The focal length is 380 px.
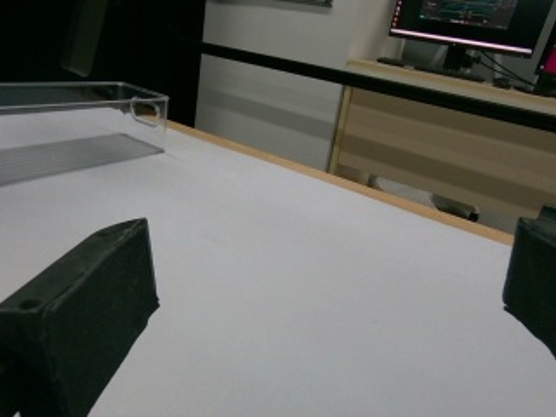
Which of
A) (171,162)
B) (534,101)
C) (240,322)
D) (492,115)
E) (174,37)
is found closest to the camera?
(240,322)

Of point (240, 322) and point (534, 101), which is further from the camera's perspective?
point (534, 101)

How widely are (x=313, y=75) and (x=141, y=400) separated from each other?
1165 millimetres

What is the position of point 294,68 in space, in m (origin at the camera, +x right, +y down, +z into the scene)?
(0.056, -0.462, 1.244)

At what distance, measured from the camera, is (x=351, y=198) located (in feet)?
1.514

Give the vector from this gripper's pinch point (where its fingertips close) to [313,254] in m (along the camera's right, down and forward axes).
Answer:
(0.017, 0.034, 0.221)

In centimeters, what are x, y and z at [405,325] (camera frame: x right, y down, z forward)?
(9.0, 8.2, 26.1)

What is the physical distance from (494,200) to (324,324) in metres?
1.338

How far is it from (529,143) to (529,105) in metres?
0.137

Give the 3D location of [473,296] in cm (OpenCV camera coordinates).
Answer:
(16.3, 7.3, 30.6)

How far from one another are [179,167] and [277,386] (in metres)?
0.334

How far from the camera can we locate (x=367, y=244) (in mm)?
363

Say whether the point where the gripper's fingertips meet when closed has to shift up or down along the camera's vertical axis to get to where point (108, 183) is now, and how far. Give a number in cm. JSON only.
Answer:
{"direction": "up", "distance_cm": 3.3}

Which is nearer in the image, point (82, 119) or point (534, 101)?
point (82, 119)

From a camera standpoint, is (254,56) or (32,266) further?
(254,56)

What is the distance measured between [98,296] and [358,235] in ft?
1.078

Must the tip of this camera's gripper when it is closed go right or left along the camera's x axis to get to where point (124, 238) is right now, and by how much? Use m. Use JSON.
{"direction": "left", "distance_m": 0.046}

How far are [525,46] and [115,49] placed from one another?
59.43 inches

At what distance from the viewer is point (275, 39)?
1.553 metres

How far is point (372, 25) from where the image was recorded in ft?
5.025

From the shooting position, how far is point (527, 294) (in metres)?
0.081

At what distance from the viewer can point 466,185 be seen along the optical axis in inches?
54.34

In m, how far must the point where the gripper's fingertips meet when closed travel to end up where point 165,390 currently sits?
0.136

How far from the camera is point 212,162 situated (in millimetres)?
511

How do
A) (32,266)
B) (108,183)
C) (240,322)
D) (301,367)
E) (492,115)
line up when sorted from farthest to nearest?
1. (492,115)
2. (108,183)
3. (32,266)
4. (240,322)
5. (301,367)

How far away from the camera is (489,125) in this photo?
4.194 ft

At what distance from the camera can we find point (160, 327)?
0.230 m
